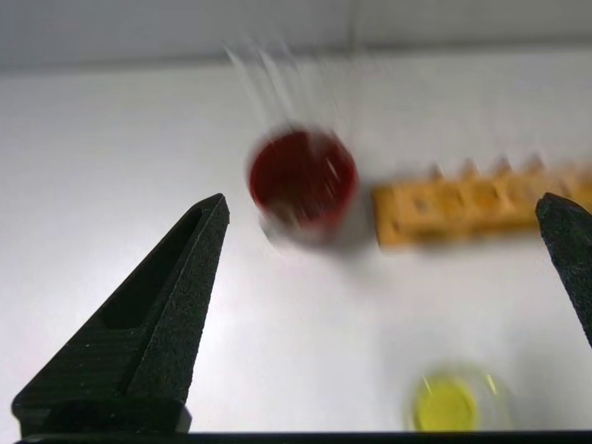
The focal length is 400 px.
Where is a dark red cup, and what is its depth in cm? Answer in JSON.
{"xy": [303, 170], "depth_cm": 33.6}
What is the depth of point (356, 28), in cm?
40.8
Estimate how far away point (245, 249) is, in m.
0.372
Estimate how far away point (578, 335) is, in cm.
36.8
